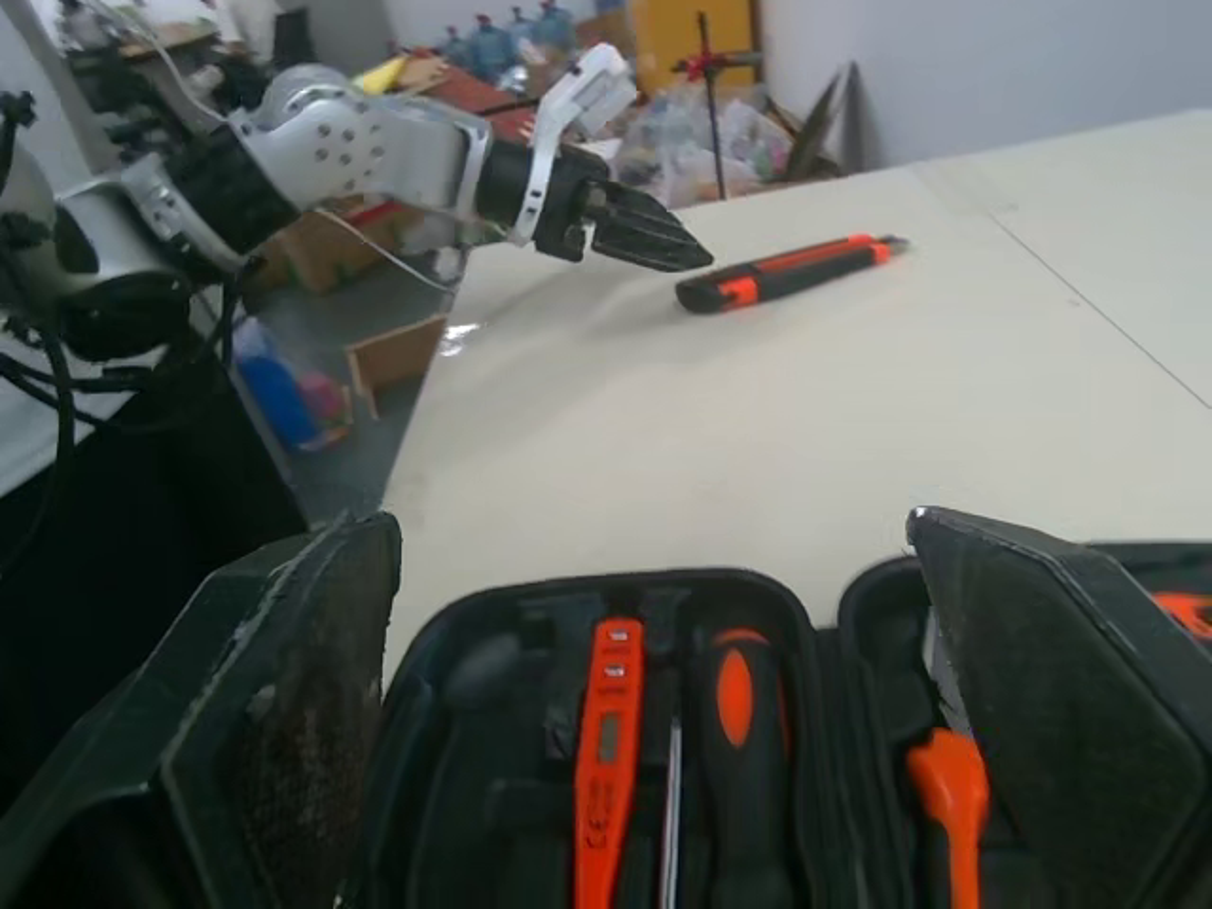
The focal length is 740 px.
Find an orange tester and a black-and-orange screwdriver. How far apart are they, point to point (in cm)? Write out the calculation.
Orange tester: at (608, 767), depth ≈ 22.3 cm
Black-and-orange screwdriver: at (735, 747), depth ≈ 21.8 cm
Offset in the image plane ≈ 3.8 cm
Depth offset = 22.3 − 21.8 = 0.5 cm
Total distance = √(offset in the image plane² + depth offset²) = √(3.8² + 0.5²) = 3.8 cm
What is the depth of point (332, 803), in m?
0.070
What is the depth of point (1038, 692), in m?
0.072
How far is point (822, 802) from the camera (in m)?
0.203
